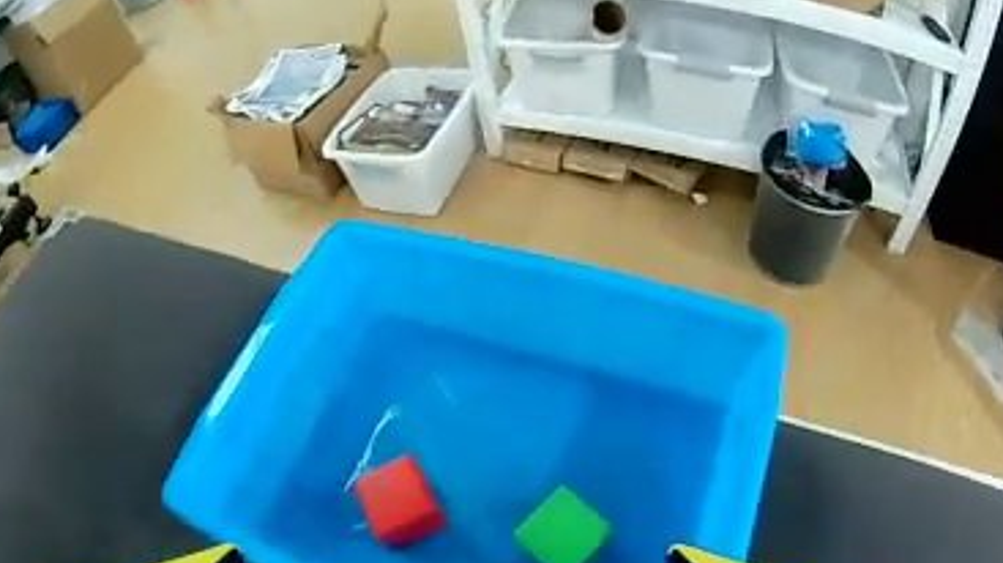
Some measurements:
Would recording the width of the green cube seen at (561, 534) in place of the width of the blue plastic box seen at (526, 373) overestimate or underestimate the true width of the blue plastic box seen at (526, 373)?
underestimate

Set down on a tray, which would leave less free space on it, the green cube seen at (561, 534) or the blue plastic box seen at (526, 373)?
the blue plastic box

Turn the picture a quarter turn clockwise: would the red cube seen at (397, 501) be above or below the green cube seen at (561, 534)?
above

If the red cube seen at (397, 501) were knocked directly away from the green cube seen at (561, 534), would it slide toward the right or left edge of the picture?
left

